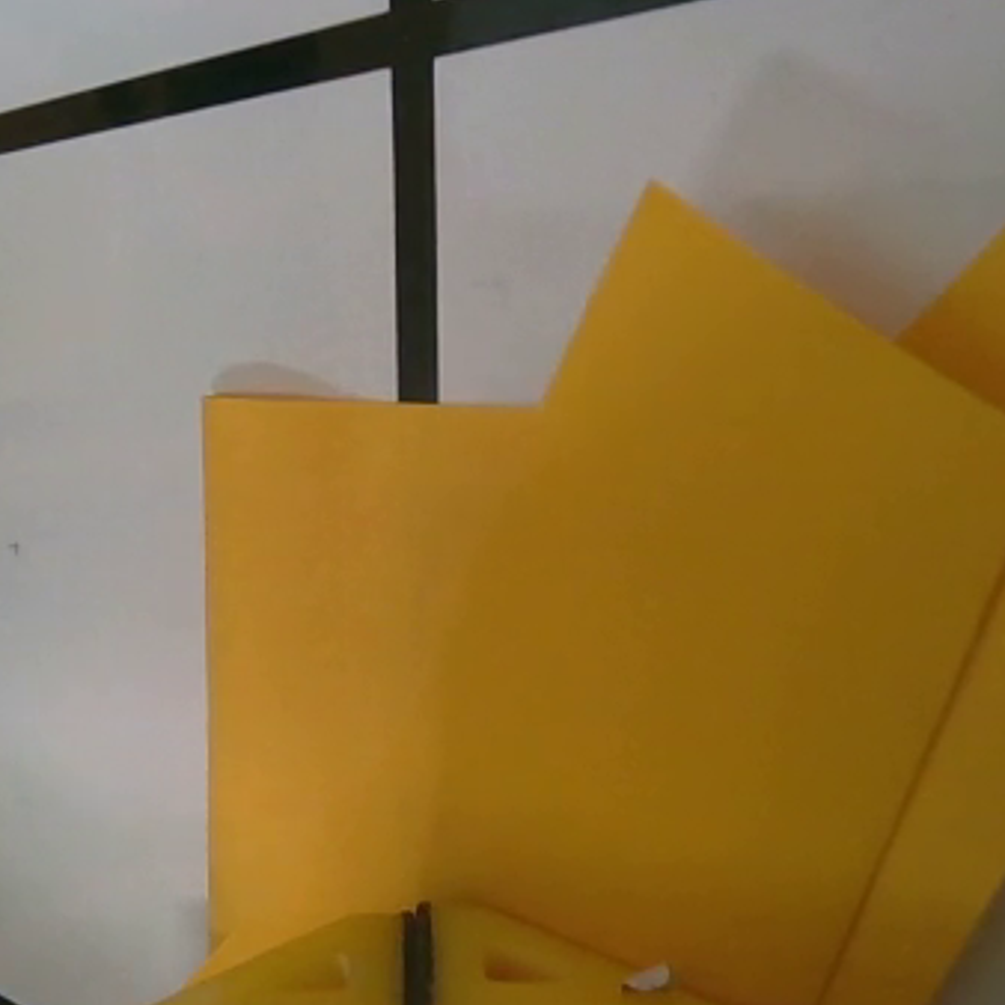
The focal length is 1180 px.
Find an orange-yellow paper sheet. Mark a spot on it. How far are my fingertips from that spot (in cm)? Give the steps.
Where the fingertips would meet: pixel (420, 978), depth ≈ 9.3 cm
Orange-yellow paper sheet: pixel (709, 664), depth ≈ 7.4 cm
Ahead = object depth - fingertip depth = 7.4 - 9.3 = -1.9 cm
Right of the fingertips ≈ 1.8 cm
Down from the fingertips ≈ -2.7 cm
Distance = √(ahead² + right² + down²) = √((-1.9)² + 1.8² + (-2.7)²) = 3.8 cm
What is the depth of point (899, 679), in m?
0.067
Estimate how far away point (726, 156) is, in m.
0.072
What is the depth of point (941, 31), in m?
0.064
